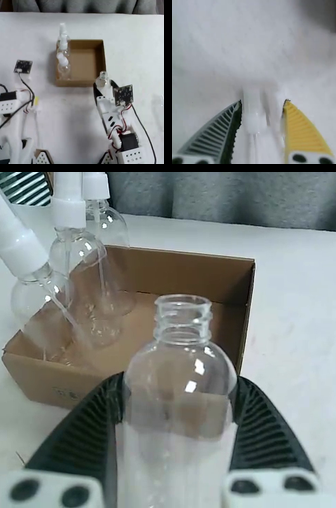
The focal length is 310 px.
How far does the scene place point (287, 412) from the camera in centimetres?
22.8

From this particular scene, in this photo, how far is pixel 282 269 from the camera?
35.4 cm

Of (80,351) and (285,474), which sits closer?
(285,474)

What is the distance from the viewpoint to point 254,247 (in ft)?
1.278

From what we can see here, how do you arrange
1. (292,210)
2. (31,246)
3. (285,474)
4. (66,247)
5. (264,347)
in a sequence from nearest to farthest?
(285,474), (31,246), (66,247), (264,347), (292,210)

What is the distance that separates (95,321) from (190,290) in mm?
94

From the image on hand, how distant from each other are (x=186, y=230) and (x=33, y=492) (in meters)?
0.404

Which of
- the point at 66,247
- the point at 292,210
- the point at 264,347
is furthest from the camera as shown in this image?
the point at 292,210

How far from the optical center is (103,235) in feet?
0.852

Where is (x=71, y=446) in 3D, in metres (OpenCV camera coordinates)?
(-0.027, 0.030, 0.090)

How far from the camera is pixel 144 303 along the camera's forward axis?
31.7 centimetres

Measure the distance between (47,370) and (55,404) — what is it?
0.150ft

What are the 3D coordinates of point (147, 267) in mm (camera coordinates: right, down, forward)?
(-20, -69, 300)

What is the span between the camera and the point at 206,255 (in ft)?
0.887

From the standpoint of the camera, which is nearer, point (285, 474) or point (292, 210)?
point (285, 474)

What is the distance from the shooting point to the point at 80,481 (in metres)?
0.074

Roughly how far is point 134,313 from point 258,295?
5.08 inches

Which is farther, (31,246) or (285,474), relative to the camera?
(31,246)

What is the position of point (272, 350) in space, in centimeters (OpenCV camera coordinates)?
(9.1, 0.9, 27.1)

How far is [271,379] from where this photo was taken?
9.83 inches

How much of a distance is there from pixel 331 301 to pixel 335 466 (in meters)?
0.173

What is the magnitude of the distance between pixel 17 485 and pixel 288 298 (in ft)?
0.989

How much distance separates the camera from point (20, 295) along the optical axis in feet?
0.584
